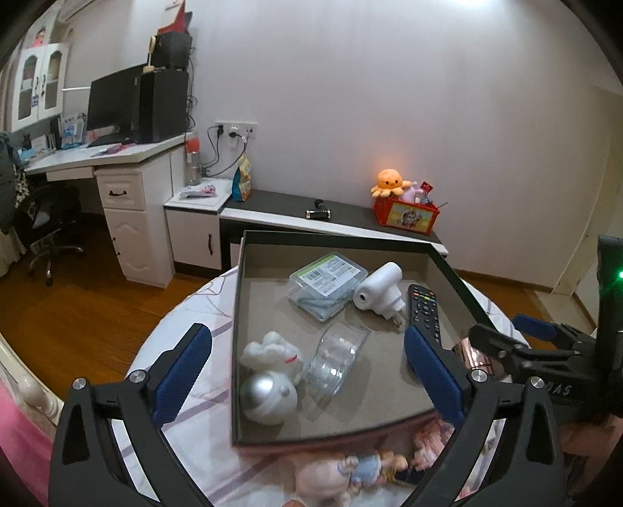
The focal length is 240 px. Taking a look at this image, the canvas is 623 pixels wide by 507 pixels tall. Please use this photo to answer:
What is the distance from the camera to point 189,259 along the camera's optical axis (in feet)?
3.933

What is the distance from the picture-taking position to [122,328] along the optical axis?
874mm

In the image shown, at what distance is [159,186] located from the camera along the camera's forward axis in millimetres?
932

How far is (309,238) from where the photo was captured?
1.002 feet

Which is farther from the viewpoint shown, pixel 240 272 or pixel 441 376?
pixel 240 272

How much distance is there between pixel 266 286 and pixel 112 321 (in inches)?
44.52

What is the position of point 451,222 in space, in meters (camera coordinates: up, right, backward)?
(0.233, 0.996, -1.415)

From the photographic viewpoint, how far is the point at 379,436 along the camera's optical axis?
0.159 metres

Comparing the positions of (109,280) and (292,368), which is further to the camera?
(109,280)

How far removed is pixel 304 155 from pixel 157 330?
121.1 cm

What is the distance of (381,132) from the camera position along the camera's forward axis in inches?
44.86

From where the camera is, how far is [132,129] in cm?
98.7

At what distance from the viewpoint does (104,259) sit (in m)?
1.185

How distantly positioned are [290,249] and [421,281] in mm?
211

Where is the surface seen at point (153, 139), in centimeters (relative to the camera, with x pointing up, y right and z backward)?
(54.5, -70.6, -85.7)

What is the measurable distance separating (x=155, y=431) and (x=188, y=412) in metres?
0.150

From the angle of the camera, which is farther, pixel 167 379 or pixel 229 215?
pixel 229 215

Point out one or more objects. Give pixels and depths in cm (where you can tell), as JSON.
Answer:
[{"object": "low dark bench", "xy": [351, 222], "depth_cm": 117.3}, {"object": "desk", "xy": [117, 168], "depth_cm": 72.8}, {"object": "dark-rimmed box", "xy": [240, 313]}, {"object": "silver helmet", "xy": [269, 386], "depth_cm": 14.7}, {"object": "clear plastic tub", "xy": [337, 359]}]
